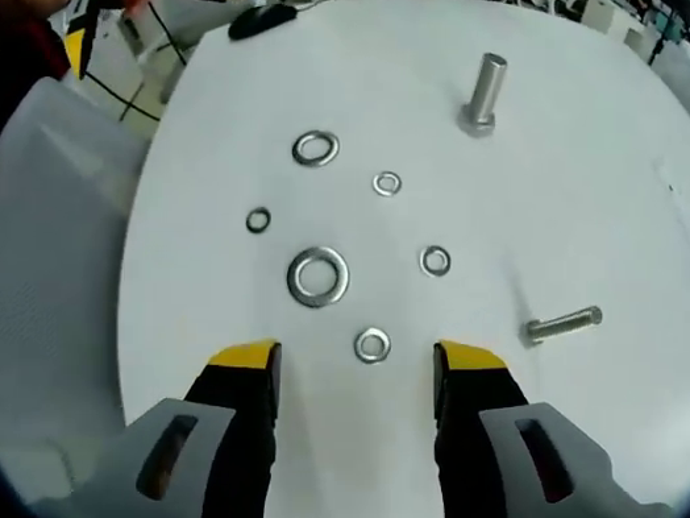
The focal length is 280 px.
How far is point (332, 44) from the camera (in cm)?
27.9
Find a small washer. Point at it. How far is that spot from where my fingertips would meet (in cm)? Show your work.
Where the fingertips would meet: pixel (353, 351), depth ≈ 12.5 cm
Small washer: pixel (315, 135), depth ≈ 20.6 cm
Ahead = object depth − fingertip depth = 20.6 − 12.5 = 8.1 cm
Right of the fingertips ≈ -2.7 cm
Down from the fingertips ≈ -12.9 cm
Straight-line distance = √(ahead² + right² + down²) = √(8.1² + (-2.7)² + (-12.9)²) = 15.5 cm
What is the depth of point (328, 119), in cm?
21.4
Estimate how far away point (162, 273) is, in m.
0.164
